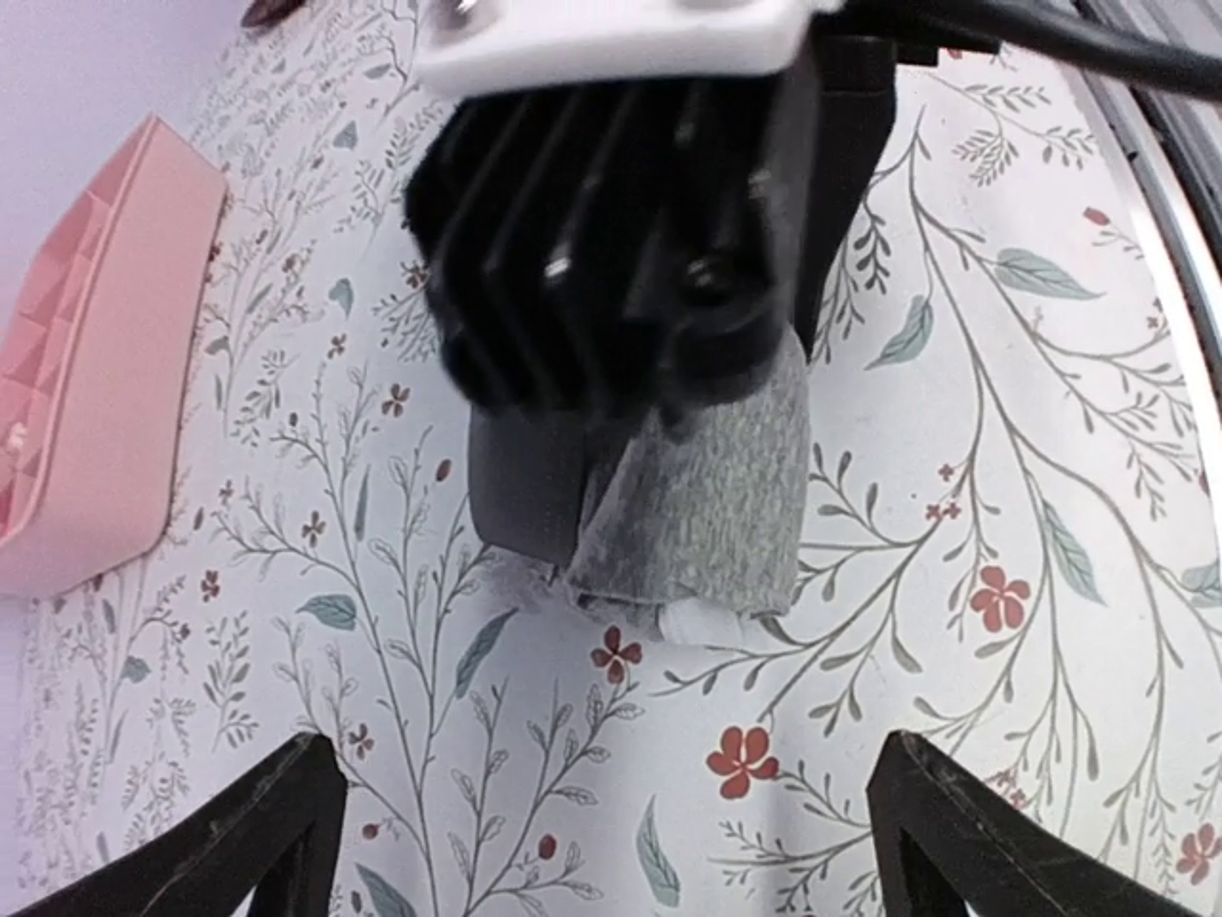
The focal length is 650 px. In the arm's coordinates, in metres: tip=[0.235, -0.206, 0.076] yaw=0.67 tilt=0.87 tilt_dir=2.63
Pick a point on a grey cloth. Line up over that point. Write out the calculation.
Grey cloth: at (694, 520)
Going straight down, the gripper lands at: (726, 734)
Error right in the picture ≈ 0.006 m (as if seen from straight overhead; perspective puts the point's pixel left of the landing spot)
Error up in the picture ≈ 0.048 m
Picture right, in the arm's axes = (cos(yaw), sin(yaw)) = (cos(0.67), sin(0.67)) = (0.784, 0.621)
Picture up, in the arm's axes = (-sin(yaw), cos(yaw)) = (-0.621, 0.784)
Move = error right × picture right + error up × picture up = 0.006 × (0.784, 0.621) + 0.048 × (-0.621, 0.784) = (-0.025, 0.041) m
Target = tip + move = (0.235, -0.206) + (-0.025, 0.041) = (0.210, -0.165) m
Distance to move = √((-0.025)² + 0.041²) = 0.048 m
Already lined up (within 0.02 m)? 0.048 ≥ 0.02, so no
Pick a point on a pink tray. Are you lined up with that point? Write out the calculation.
Pink tray: at (96, 352)
Going straight down, the gripper lands at: (726, 734)
Error right in the picture ≈ -0.295 m
Error up in the picture ≈ 0.154 m
Picture right, in the arm's axes = (cos(yaw), sin(yaw)) = (cos(0.67), sin(0.67)) = (0.784, 0.621)
Picture up, in the arm's axes = (-sin(yaw), cos(yaw)) = (-0.621, 0.784)
Move = error right × picture right + error up × picture up = -0.295 × (0.784, 0.621) + 0.154 × (-0.621, 0.784) = (-0.327, -0.062) m
Target = tip + move = (0.235, -0.206) + (-0.327, -0.062) = (-0.092, -0.268) m
Distance to move = √((-0.327)² + (-0.062)²) = 0.333 m
Lined up (within 0.02 m)? 0.333 ≥ 0.02, so no
